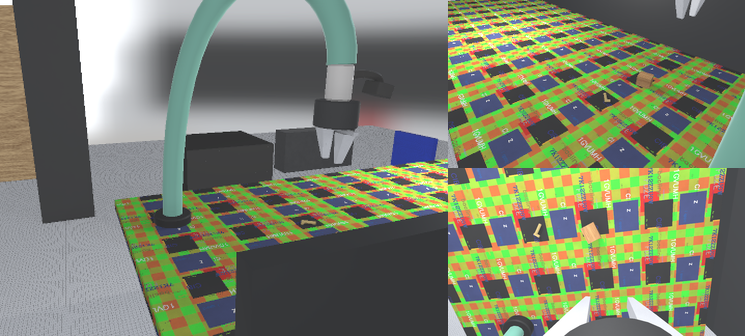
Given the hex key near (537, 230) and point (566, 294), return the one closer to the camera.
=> hex key near (537, 230)
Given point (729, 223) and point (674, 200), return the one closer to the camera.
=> point (674, 200)
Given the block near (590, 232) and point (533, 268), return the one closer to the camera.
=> block near (590, 232)
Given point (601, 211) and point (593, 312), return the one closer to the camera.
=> point (601, 211)
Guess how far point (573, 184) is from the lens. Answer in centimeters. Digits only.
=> 28.2
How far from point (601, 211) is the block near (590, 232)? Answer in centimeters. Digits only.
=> 6.3
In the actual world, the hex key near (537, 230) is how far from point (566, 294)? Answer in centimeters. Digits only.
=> 19.8
